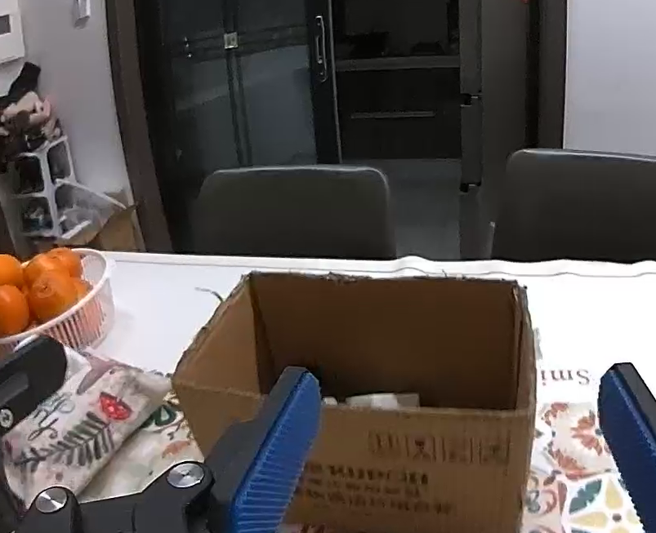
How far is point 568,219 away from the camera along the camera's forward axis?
2.603 ft

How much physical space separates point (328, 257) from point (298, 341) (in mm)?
389

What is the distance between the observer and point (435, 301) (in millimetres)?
393

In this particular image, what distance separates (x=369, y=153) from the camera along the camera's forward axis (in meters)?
3.45

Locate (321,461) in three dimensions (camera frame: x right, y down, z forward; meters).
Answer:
(-0.009, 0.125, 0.309)

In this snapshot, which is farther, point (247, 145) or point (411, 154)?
point (411, 154)

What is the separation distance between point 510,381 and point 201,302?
0.46 metres

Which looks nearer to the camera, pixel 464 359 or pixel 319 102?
pixel 464 359

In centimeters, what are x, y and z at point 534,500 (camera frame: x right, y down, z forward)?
(15.4, 19.1, 34.6)

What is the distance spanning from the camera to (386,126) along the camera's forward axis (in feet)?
10.93

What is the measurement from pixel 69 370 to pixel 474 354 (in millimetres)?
395

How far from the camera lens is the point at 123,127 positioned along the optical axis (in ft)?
5.73

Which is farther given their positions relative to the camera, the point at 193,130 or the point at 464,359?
the point at 193,130

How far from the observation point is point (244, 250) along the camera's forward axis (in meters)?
0.88

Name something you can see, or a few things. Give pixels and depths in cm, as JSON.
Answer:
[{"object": "open cardboard box", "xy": [385, 415], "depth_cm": 27.1}, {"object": "folded patterned cloth", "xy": [74, 427], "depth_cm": 42.1}]

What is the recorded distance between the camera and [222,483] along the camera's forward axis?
0.09 m

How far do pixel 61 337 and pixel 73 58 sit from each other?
1.56m

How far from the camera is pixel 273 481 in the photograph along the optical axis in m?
0.10
